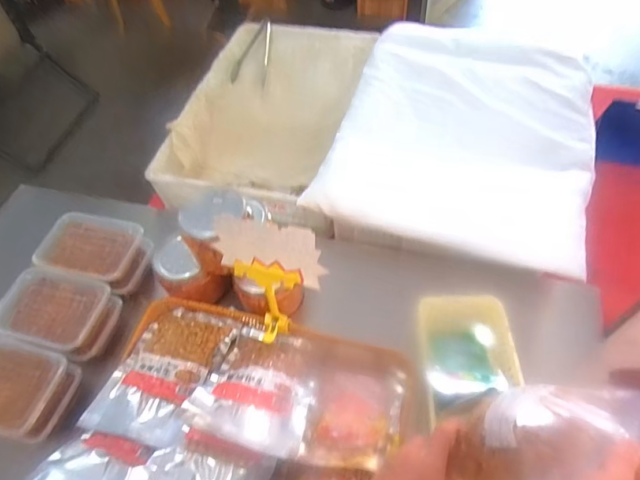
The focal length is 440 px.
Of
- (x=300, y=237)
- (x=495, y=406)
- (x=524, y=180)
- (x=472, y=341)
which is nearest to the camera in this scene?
(x=495, y=406)

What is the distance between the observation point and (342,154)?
2.804 feet

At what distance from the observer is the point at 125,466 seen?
22.58 inches

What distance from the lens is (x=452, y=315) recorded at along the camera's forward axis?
2.178 ft

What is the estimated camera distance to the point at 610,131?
1.026m

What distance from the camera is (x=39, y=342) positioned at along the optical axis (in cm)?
66.1

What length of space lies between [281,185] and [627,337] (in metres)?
0.743

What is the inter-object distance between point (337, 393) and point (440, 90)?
73.1 centimetres

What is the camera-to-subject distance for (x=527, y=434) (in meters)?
0.444

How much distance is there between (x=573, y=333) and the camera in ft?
2.584

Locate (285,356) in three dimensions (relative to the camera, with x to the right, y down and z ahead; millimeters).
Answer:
(-53, 181, 676)

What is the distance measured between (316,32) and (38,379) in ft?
3.253

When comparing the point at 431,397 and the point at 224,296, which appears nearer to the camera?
the point at 431,397

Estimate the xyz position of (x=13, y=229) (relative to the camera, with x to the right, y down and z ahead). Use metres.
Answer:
(-0.685, -0.024, 0.980)

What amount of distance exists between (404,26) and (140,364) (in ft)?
3.328

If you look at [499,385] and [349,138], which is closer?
[499,385]

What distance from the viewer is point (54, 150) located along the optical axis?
2.521 m

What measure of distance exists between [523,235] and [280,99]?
682mm

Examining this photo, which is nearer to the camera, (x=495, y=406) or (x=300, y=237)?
(x=495, y=406)

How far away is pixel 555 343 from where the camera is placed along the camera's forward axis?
0.810 m

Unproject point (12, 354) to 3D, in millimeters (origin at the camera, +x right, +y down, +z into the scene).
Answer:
(-452, 169, 646)

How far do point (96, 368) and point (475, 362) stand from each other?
0.594 metres

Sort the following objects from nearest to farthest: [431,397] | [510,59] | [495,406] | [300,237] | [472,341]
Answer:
[495,406]
[431,397]
[472,341]
[300,237]
[510,59]
